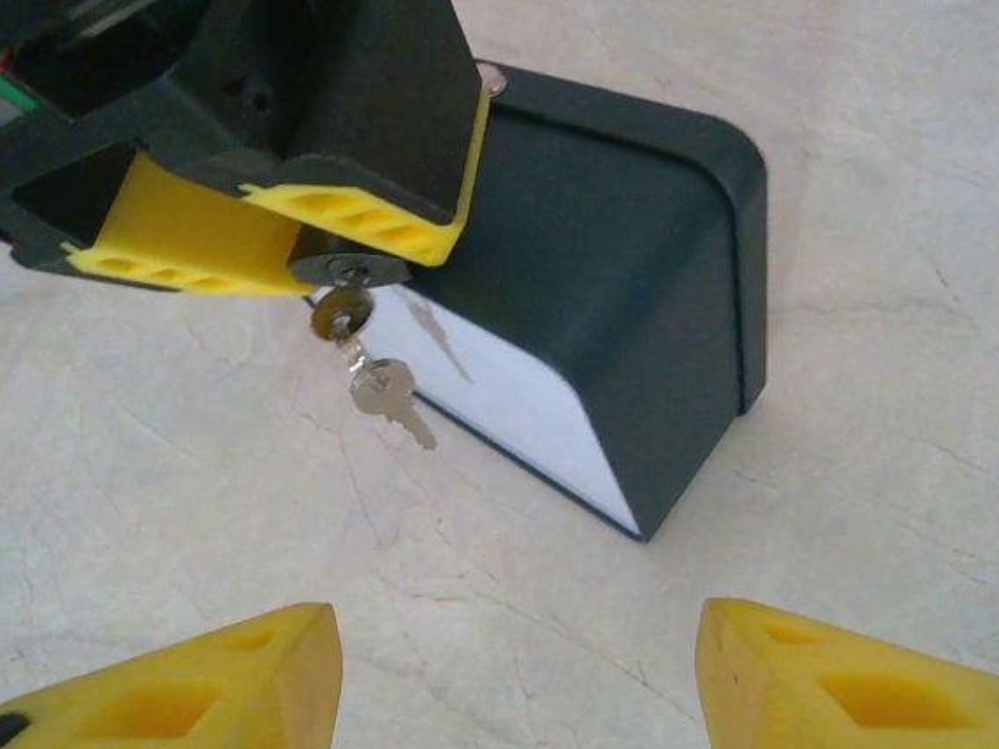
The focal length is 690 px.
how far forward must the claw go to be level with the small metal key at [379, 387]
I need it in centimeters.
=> About 8.3cm.
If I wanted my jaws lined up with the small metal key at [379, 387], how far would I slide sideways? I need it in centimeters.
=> Left by 3.3cm.
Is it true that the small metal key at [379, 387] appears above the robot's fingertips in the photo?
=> Yes.
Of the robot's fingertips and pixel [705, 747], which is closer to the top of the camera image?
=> The robot's fingertips.
